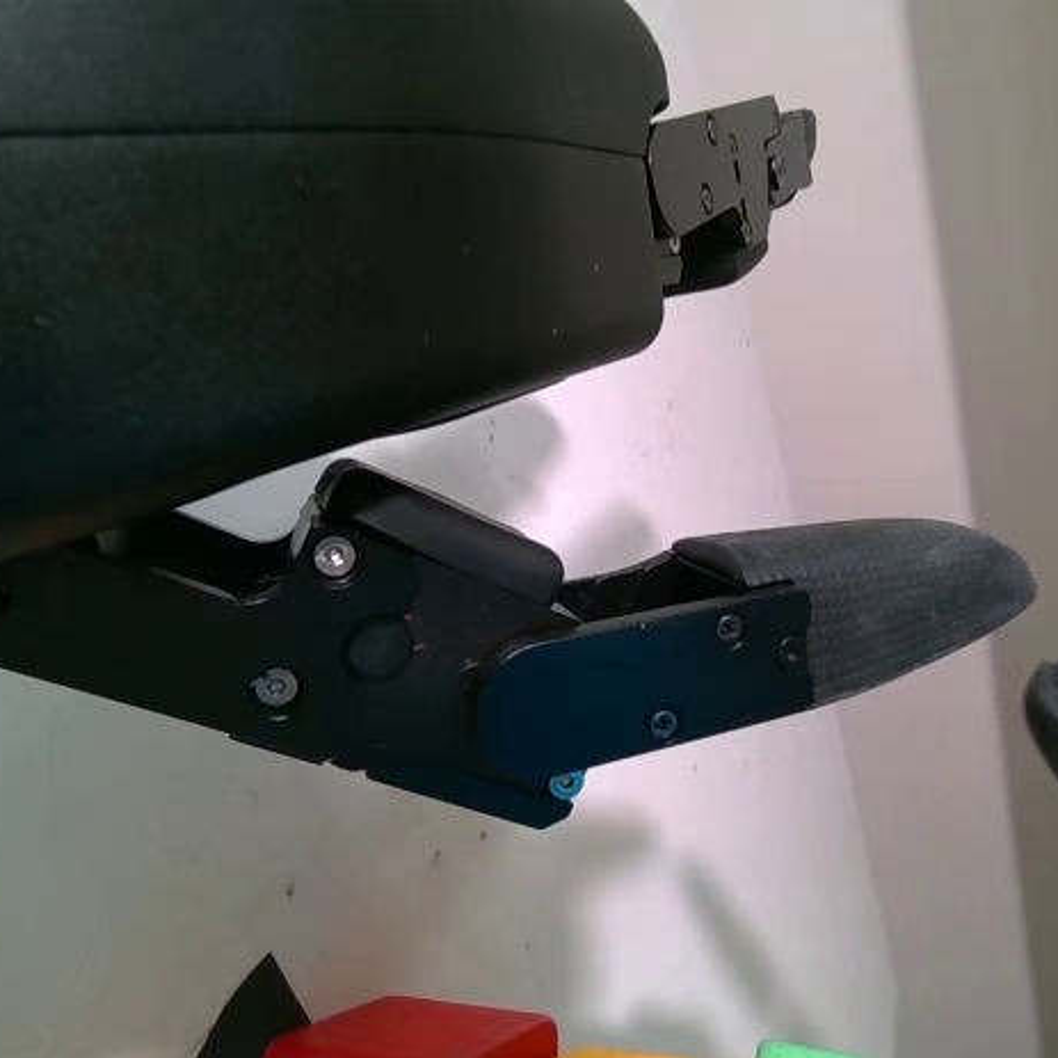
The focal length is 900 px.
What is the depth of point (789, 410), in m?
0.556
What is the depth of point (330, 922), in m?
0.213
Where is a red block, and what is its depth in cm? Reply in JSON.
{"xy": [396, 1045], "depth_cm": 18.7}
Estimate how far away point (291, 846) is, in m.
0.206
